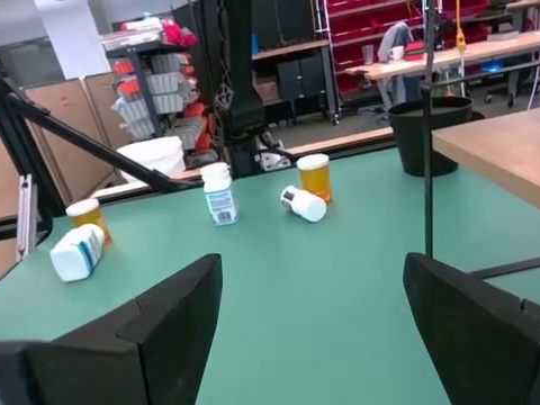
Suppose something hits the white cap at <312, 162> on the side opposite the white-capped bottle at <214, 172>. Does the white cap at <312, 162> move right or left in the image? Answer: left
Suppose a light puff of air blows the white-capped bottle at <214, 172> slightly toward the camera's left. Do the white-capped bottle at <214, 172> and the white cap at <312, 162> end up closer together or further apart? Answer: further apart
